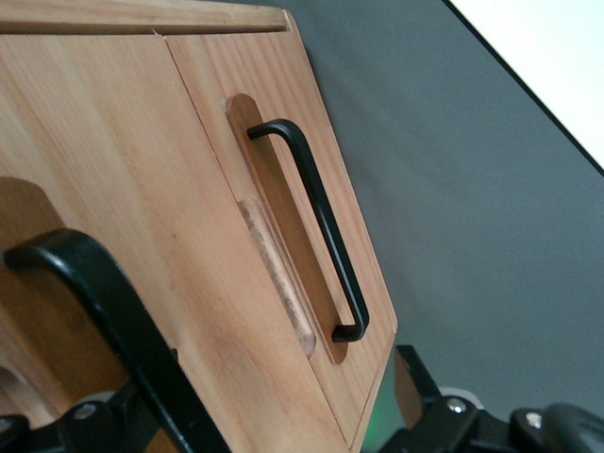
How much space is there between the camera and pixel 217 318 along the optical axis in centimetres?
18.5

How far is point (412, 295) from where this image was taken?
38.9 cm

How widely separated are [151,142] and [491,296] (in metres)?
0.33

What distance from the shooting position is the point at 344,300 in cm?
29.5

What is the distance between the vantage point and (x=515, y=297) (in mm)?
340

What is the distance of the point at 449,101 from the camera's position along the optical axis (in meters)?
0.29

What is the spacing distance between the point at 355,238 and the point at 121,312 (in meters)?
0.26

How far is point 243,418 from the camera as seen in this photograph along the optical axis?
0.621 feet

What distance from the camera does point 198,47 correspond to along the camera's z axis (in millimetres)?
202

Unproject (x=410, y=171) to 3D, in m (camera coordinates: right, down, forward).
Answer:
(0.093, -0.050, 0.328)

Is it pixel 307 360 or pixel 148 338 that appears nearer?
pixel 148 338

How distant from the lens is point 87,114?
141 millimetres

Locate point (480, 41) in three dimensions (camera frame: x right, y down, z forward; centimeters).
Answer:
(12.6, -13.5, 26.1)

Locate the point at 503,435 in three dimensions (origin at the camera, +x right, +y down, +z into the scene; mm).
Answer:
(50, 53, 91)

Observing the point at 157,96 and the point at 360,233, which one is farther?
the point at 360,233

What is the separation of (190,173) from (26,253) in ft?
0.29

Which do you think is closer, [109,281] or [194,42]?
[109,281]

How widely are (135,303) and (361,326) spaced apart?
0.594 ft

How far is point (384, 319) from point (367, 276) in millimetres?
57

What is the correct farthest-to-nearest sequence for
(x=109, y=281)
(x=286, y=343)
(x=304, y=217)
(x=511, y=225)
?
1. (x=511, y=225)
2. (x=304, y=217)
3. (x=286, y=343)
4. (x=109, y=281)

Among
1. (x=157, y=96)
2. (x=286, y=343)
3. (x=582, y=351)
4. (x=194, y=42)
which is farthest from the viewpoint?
(x=582, y=351)

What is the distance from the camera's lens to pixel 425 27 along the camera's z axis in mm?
272

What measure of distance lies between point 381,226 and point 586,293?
0.606 ft
